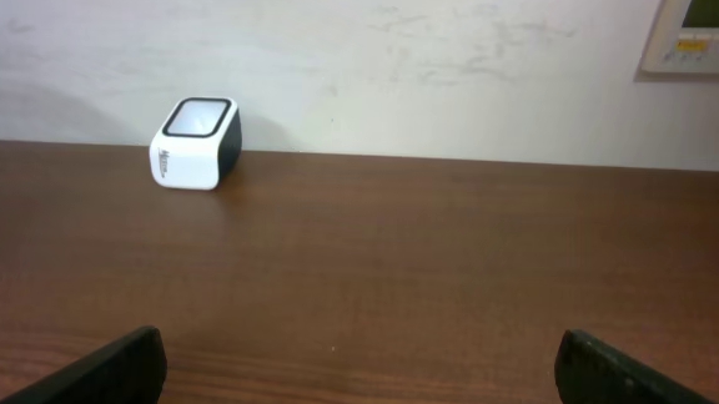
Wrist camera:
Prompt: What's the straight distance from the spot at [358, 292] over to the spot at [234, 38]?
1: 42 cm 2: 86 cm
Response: 1: 42 cm

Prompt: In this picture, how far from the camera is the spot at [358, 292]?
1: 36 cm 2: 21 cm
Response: 1: 36 cm

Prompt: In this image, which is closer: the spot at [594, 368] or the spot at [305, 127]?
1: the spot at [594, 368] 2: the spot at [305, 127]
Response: 1: the spot at [594, 368]

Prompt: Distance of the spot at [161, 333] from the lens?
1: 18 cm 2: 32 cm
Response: 2: 32 cm

